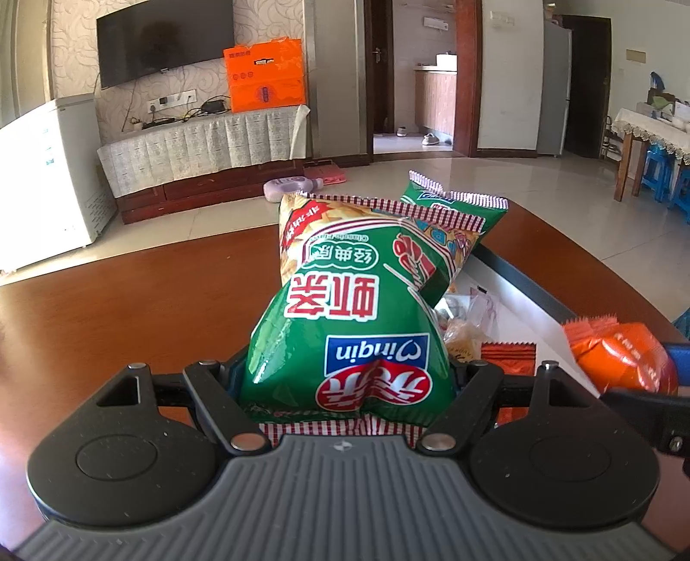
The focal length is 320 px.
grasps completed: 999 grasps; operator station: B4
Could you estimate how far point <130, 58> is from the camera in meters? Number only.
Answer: 1.33
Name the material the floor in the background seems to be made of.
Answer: Glossy pale tiles
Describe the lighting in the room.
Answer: Soft indoor daylight
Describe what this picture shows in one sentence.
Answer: A black gripper holds an upside-down green snack bag above a brown table, with other packaged snacks beside it and a living room with a wall-mounted TV behind.
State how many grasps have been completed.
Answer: 999 grasps have been completed.
